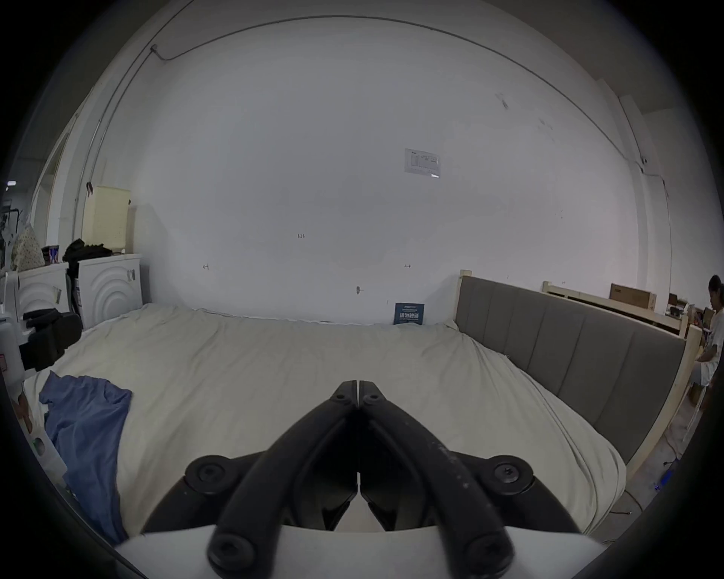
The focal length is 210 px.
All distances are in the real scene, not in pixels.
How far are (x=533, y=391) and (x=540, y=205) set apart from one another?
1.492m

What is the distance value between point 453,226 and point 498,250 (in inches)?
15.02

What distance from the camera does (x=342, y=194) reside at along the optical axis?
1.121m

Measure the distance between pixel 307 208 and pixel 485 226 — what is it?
1.107 m

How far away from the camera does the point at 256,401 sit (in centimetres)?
44.6

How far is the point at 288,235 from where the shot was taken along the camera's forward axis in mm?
1138

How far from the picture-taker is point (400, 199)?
3.760ft

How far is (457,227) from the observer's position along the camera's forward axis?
1192 millimetres

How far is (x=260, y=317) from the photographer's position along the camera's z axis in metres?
1.195

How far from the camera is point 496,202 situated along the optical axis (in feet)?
3.858

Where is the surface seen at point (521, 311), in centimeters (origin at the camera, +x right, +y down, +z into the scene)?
(57.4, 7.9, 63.4)

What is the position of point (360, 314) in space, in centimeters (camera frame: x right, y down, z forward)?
(-1.0, 14.0, 123.7)

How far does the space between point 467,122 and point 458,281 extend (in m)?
1.136

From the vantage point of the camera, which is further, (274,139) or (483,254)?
(483,254)

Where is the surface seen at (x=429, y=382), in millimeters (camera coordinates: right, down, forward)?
(203, 281, 590)

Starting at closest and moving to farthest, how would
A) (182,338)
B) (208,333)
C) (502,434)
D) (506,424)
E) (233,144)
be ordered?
(502,434), (506,424), (182,338), (208,333), (233,144)

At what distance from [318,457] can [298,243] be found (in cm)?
119.2

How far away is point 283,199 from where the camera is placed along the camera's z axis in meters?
1.101

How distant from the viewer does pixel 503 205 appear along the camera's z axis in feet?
3.878

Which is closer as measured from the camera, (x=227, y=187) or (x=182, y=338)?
(x=182, y=338)

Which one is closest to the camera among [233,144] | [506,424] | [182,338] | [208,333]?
[506,424]

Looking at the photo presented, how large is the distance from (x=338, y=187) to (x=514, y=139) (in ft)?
4.676

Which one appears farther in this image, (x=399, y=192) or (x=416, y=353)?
(x=399, y=192)
